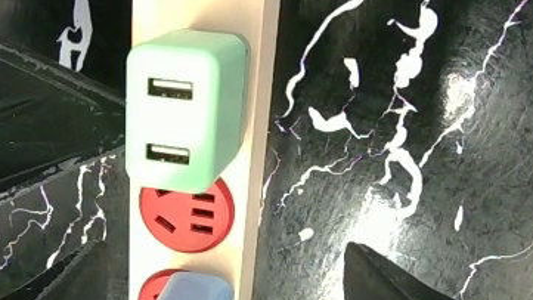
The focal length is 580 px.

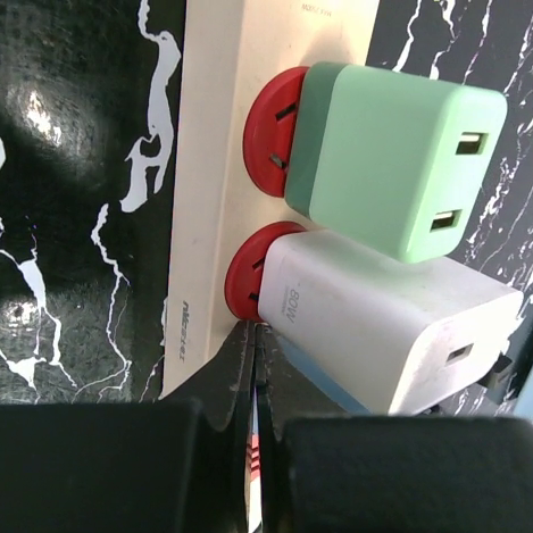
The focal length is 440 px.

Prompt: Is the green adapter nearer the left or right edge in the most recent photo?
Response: right

